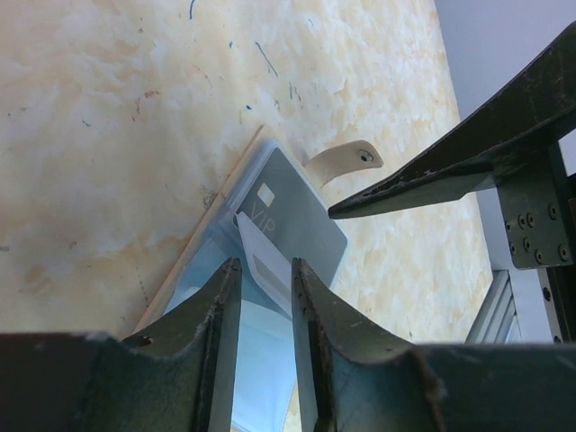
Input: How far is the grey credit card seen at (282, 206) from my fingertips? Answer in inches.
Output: About 2.8in from the grey credit card seen at (282, 206).
